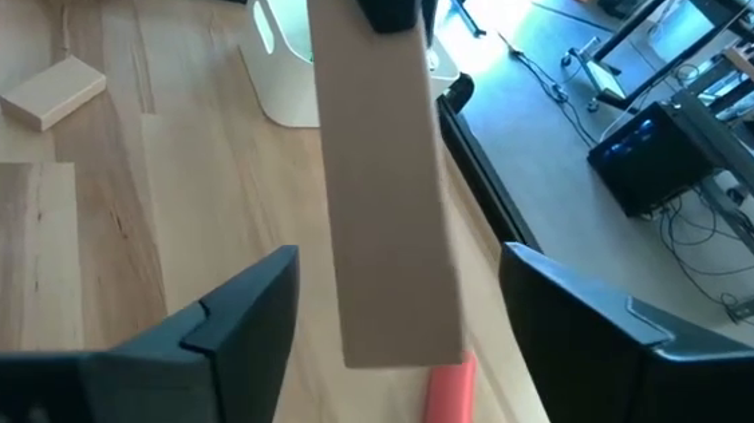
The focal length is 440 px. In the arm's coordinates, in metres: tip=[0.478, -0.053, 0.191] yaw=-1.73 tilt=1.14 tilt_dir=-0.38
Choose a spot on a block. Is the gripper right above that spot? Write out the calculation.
Block: pixel (382, 174)
Spot straight below the gripper: (407, 260)
Offset right in the picture ≈ -0.012 m
Offset up in the picture ≈ 0.014 m
Picture right, in the arm's axes = (cos(yaw), sin(yaw)) = (cos(-1.73), sin(-1.73)) = (-0.159, -0.987)
Picture up, in the arm's axes = (-sin(yaw), cos(yaw)) = (0.987, -0.159)
Move = offset right · picture right + offset up · picture up = -0.012 · (-0.159, -0.987) + 0.014 · (0.987, -0.159) = (0.016, 0.010) m
Target = tip + move = (0.478, -0.053) + (0.016, 0.010) = (0.494, -0.043) m
Length of the move = √(0.016² + 0.010²) = 0.019 m
Lined up (within 0.02 m)? 0.019 < 0.02, so yes
